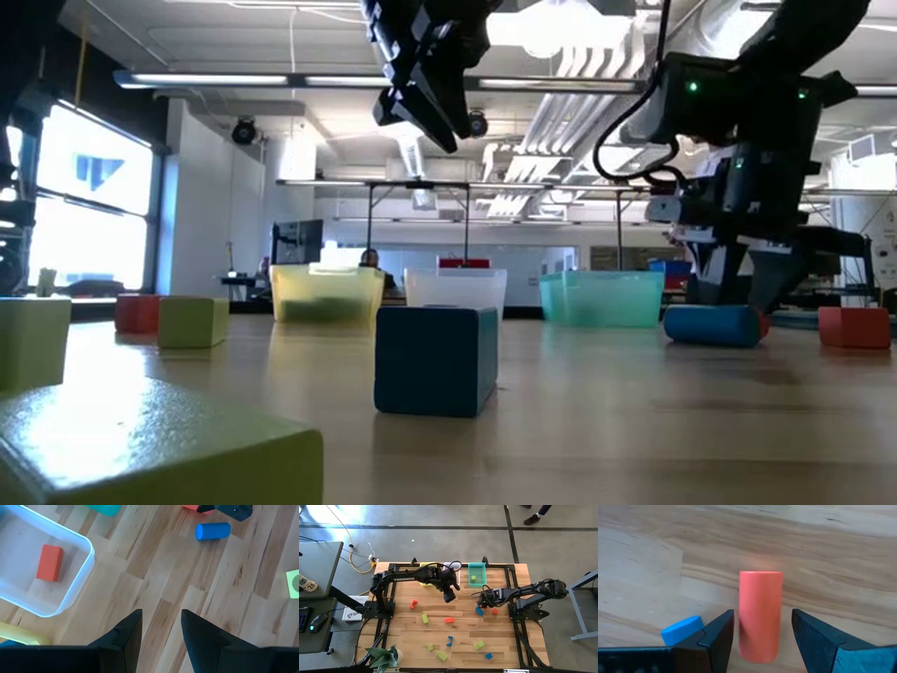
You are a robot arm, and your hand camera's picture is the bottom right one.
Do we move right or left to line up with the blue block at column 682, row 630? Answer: left
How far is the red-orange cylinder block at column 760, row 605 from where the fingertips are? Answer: 0.6 in
